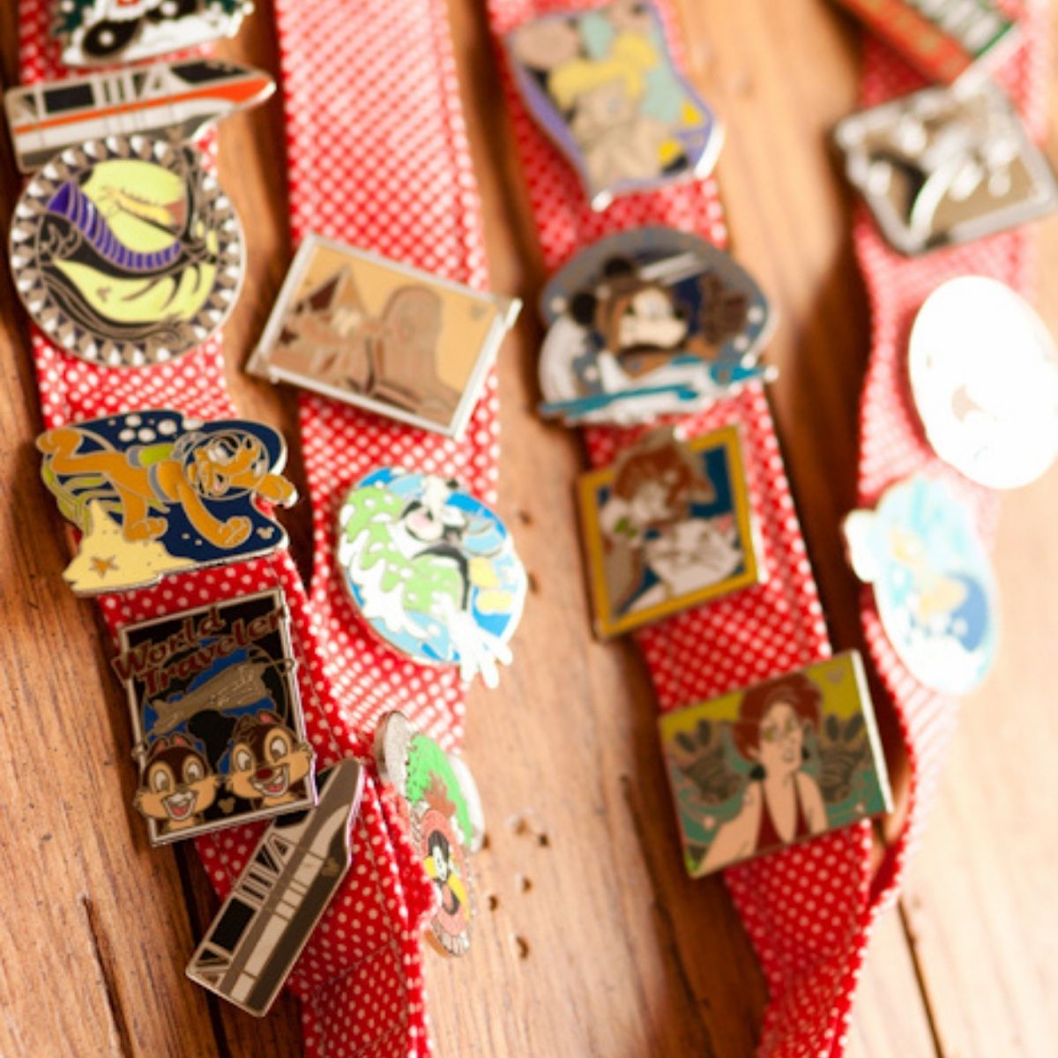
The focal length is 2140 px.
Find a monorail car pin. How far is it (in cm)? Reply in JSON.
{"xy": [281, 897], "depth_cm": 25.5}
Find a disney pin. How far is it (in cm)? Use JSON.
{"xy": [382, 337], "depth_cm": 28.4}
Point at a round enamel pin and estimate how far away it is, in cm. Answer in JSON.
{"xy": [435, 822], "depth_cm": 26.4}
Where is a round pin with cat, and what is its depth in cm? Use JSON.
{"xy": [127, 252], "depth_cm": 27.4}
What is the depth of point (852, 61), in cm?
34.3
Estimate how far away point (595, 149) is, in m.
0.309
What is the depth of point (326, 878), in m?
0.254
